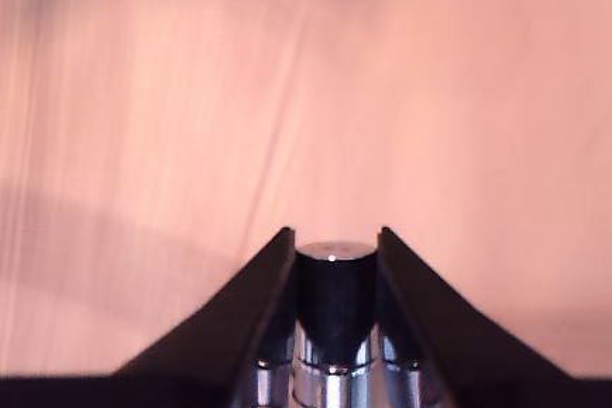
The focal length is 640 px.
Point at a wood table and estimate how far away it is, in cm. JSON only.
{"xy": [499, 54], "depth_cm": 24.9}
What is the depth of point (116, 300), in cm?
21.9
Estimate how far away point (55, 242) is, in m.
0.223
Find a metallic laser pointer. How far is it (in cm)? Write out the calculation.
Pixel: (333, 338)
Edge pixels: (295, 345), (372, 345)
Size in pixels = 372 - 295 = 77 px
True size: about 1.4 cm
Depth = focal length * true size / size in pixels = 640 * 1.4 / 77 = 11.6 cm
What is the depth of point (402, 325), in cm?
10.0
